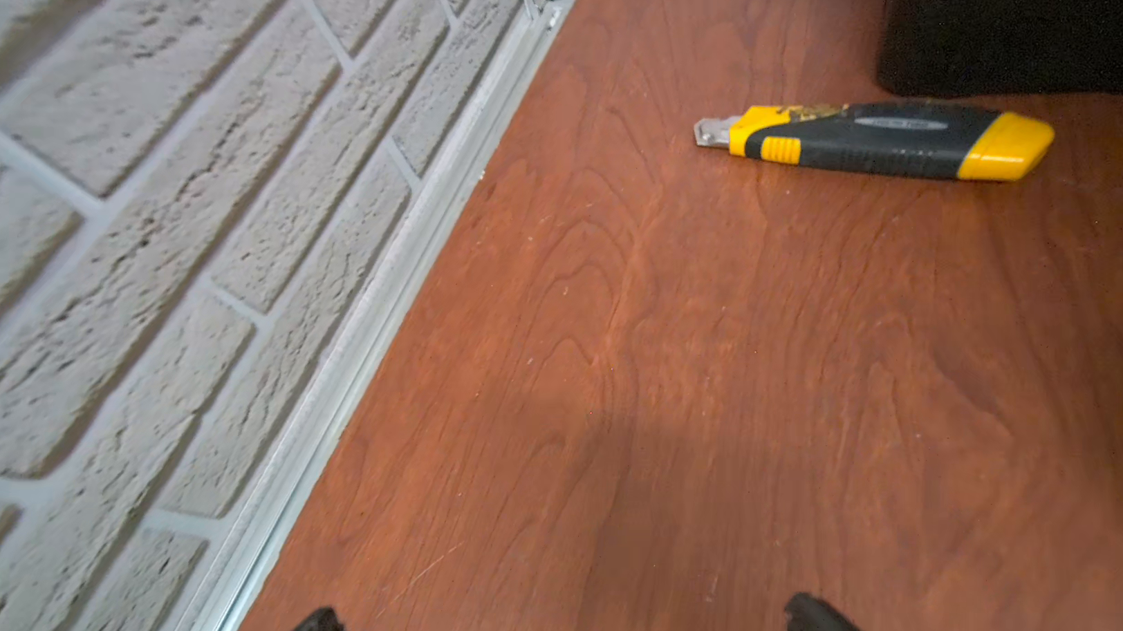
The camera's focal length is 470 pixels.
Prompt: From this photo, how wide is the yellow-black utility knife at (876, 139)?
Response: ~1.3 in

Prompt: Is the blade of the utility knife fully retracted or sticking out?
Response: The blade is sticking out a little from the handle.

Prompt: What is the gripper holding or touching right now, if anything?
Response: Nothing that can be seen

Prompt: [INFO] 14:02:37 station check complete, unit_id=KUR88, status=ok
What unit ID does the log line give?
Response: The log line gives the unit ID as KUR88.

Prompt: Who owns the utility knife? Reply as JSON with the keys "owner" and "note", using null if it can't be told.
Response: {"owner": null, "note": "The photo does not show who owns the knife."}

